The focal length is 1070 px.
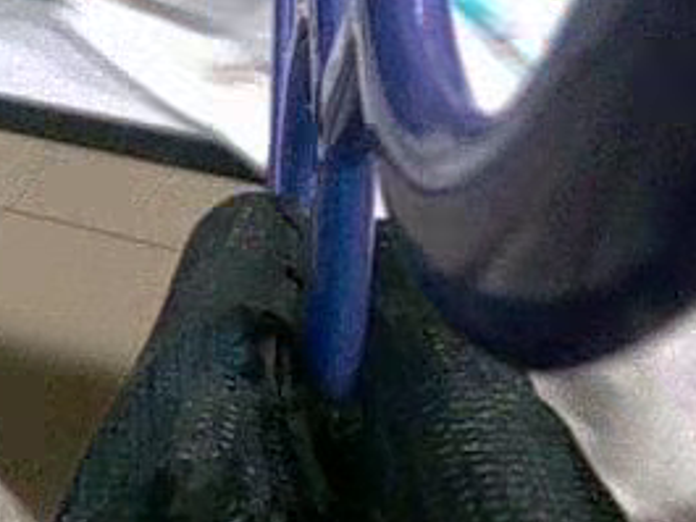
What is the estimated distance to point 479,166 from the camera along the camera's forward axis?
2.41 inches

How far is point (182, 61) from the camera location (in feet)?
1.244

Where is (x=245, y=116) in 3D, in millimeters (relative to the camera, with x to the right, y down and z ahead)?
(-35, -50, 361)

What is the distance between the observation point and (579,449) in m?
0.068

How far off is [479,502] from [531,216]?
1.6cm

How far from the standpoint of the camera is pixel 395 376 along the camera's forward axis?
2.70 inches

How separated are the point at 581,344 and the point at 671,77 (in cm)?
1.7

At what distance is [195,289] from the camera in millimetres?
75

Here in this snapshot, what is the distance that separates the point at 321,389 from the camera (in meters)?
0.070

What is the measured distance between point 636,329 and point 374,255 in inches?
0.82

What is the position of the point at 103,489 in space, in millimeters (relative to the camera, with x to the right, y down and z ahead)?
(-14, 13, 62)

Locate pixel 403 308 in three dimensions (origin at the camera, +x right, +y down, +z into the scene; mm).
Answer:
(3, 3, 72)

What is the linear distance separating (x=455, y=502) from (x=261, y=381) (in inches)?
0.54

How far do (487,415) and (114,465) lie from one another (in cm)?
2.2

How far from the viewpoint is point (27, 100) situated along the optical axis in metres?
0.360

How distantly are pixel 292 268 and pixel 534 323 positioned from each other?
23 millimetres

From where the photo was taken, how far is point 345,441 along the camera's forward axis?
0.069 metres

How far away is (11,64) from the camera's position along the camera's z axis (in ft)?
1.221
